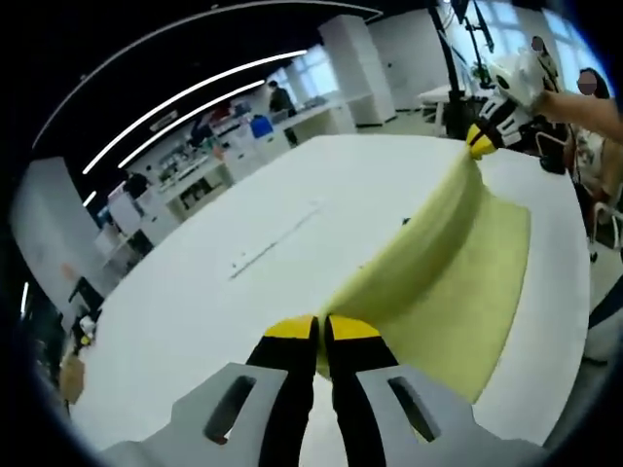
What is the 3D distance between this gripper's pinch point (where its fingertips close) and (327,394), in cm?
13.4

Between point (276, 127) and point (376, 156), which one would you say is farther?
point (276, 127)

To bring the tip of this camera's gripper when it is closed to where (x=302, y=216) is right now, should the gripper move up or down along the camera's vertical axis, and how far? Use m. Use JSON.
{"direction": "up", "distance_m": 0.080}

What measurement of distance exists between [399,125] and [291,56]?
3.378 m

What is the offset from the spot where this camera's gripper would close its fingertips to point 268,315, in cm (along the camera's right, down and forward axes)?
(-7.5, 7.8, 15.8)

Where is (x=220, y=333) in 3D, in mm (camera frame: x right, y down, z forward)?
(-163, 169, 278)

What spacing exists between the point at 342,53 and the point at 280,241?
13.867 ft

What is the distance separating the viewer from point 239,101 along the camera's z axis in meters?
4.442

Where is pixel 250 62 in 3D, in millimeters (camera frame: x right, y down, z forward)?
(-1609, -3855, 3396)

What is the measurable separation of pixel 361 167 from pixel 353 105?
3.862 meters

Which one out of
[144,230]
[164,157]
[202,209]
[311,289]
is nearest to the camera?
[311,289]

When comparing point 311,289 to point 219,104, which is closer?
point 311,289

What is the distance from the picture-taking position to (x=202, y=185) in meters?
3.955

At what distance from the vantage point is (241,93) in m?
4.377

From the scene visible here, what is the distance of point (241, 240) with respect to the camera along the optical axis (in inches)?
18.54

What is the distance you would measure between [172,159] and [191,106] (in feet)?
4.742

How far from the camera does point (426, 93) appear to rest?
150.7 centimetres

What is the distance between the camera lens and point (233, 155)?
2045mm

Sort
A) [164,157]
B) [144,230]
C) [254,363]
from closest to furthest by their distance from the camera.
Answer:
[254,363], [144,230], [164,157]

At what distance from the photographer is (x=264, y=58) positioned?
11.419 ft

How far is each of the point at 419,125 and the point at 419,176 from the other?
3.311m

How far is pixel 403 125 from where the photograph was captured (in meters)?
3.128

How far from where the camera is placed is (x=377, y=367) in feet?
0.210

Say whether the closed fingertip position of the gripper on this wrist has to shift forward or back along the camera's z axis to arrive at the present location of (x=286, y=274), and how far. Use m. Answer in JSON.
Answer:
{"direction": "forward", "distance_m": 0.214}

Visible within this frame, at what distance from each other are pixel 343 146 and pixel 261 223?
47.3cm

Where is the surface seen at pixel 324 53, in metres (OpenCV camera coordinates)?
(0.095, -3.921, 3.364)

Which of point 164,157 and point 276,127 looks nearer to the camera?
point 276,127
